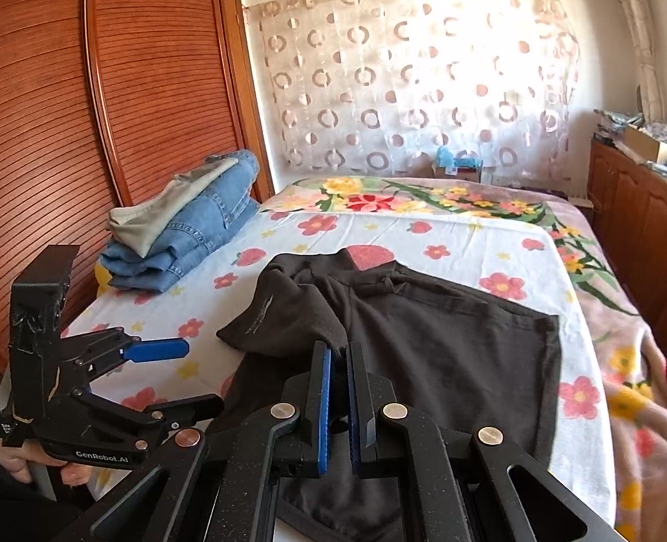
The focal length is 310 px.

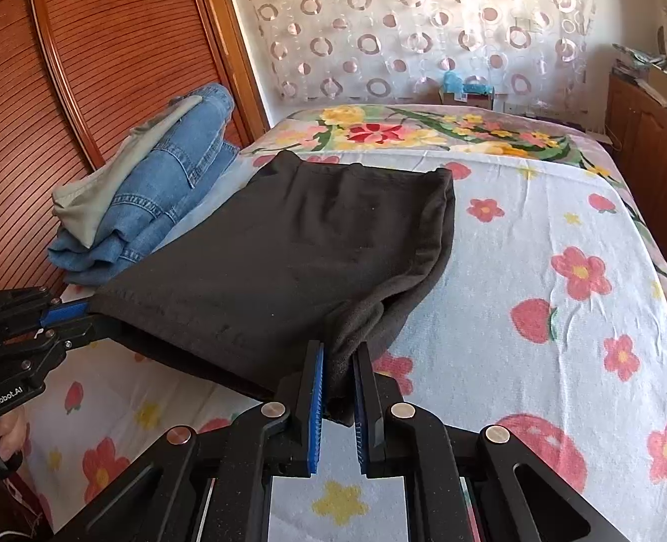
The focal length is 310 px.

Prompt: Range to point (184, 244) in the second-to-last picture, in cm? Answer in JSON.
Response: {"answer_cm": 40.2}

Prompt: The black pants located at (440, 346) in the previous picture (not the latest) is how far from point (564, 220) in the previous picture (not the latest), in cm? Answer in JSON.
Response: {"answer_cm": 123.5}

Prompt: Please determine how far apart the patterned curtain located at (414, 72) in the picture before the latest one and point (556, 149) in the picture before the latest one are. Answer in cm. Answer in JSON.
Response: {"answer_cm": 103.0}

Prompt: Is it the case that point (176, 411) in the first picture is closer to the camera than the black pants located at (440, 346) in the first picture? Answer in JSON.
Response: {"answer": true}

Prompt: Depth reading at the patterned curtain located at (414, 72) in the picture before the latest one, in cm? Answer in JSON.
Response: {"answer_cm": 171.2}

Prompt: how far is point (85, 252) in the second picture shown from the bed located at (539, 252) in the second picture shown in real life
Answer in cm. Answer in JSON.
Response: {"answer_cm": 44.1}

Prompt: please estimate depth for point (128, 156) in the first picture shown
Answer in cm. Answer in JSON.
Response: {"answer_cm": 84.4}

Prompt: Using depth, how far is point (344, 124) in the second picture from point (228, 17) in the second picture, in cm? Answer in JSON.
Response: {"answer_cm": 129.3}

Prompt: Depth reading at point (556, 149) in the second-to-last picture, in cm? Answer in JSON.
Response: {"answer_cm": 158.0}

